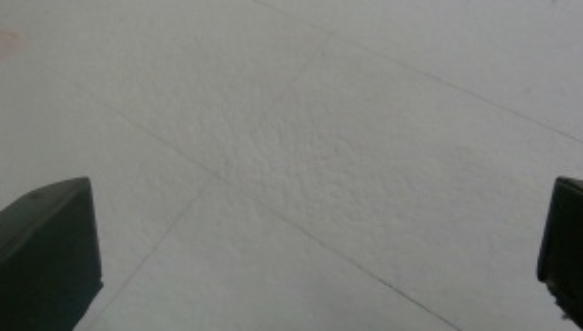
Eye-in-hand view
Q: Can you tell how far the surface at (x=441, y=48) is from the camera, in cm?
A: Approximately 21 centimetres.
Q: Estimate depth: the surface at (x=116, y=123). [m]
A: Maybe 0.21 metres.
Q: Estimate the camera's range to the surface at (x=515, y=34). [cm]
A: Estimated at 22 centimetres.
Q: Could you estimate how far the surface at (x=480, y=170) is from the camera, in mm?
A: About 185 millimetres from the camera.
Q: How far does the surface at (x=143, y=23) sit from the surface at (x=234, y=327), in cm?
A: My estimate is 17 centimetres.
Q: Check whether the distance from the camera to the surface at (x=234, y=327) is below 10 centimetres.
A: no
